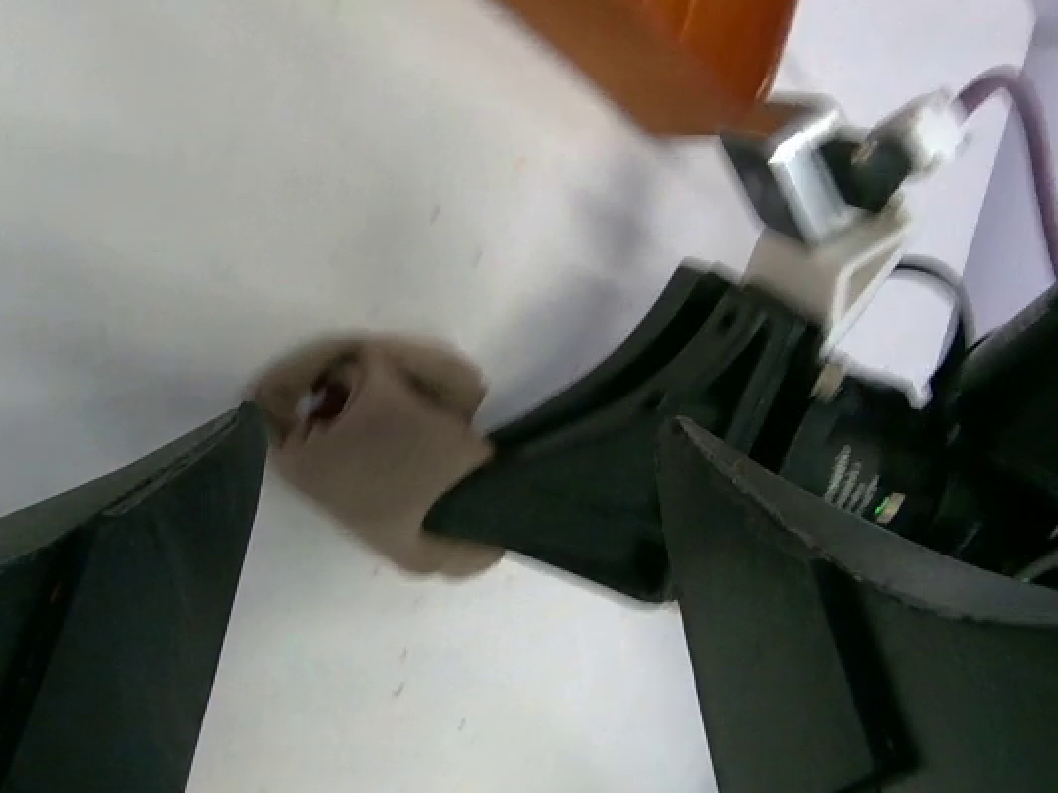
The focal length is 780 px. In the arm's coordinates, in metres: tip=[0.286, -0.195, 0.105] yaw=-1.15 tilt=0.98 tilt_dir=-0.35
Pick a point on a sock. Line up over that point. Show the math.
Sock: at (378, 458)
Where the gripper would land: (213, 338)
Error right in the image ≈ 0.032 m
Error up in the image ≈ -0.035 m
Image right, in the arm's axes = (cos(yaw), sin(yaw)) = (cos(-1.15), sin(-1.15)) = (0.408, -0.913)
Image up, in the arm's axes = (-sin(yaw), cos(yaw)) = (0.913, 0.408)
Move = error right × image right + error up × image up = 0.032 × (0.408, -0.913) + (-0.035) × (0.913, 0.408) = (-0.019, -0.043) m
Goal = tip + move = (0.286, -0.195) + (-0.019, -0.043) = (0.267, -0.238) m
Distance to move = √((-0.019)² + (-0.043)²) = 0.047 m
Lined up already (within 0.02 m)? 0.047 ≥ 0.02, so no
